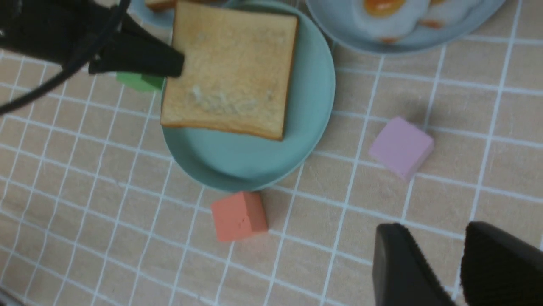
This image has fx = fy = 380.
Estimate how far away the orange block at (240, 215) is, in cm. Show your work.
Physical span ~ 4.6 cm
Endpoints: (214, 221), (263, 210)
Span in pixels = sqrt((263 - 214)**2 + (221 - 210)**2) = 50 px
Depth = focal length * physical span / span in pixels = 380 * 4.6 / 50 = 35.0 cm
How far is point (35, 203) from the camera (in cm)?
48.0
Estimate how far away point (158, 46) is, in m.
0.34
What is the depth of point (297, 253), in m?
0.34
